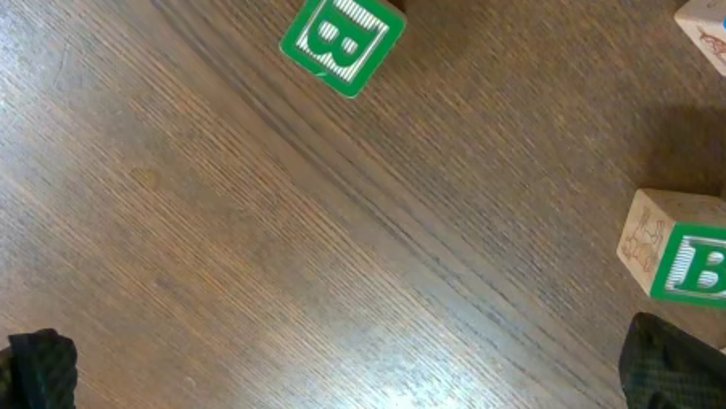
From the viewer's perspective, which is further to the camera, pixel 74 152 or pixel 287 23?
pixel 74 152

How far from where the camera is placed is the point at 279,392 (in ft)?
0.862

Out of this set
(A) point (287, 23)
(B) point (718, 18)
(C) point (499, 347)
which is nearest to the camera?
(B) point (718, 18)

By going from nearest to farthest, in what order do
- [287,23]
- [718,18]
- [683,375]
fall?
[683,375] < [718,18] < [287,23]

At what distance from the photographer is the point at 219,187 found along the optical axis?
0.722 ft

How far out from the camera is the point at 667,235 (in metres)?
0.181

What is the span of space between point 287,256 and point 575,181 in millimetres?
122

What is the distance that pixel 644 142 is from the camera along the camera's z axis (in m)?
0.197

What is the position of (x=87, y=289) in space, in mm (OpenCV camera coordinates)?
(-134, 41, 249)

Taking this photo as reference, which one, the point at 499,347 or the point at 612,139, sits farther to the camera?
the point at 499,347

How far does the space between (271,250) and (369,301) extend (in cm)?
4.9

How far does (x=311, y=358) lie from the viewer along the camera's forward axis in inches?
9.94

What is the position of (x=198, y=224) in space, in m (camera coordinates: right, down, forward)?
(-0.073, 0.009, 0.228)

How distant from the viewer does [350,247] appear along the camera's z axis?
22.6 cm

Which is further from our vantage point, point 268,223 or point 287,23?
point 268,223

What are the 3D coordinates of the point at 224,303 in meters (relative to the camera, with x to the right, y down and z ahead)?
(-0.065, 0.046, 0.244)

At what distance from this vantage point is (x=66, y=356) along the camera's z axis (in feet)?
0.281

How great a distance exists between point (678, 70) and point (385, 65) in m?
0.103

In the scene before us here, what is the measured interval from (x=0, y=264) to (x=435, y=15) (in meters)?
0.235

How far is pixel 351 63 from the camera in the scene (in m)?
0.165

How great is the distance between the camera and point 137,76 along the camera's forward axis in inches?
8.00

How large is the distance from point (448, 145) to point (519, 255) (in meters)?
0.056

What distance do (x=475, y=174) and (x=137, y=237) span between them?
152mm
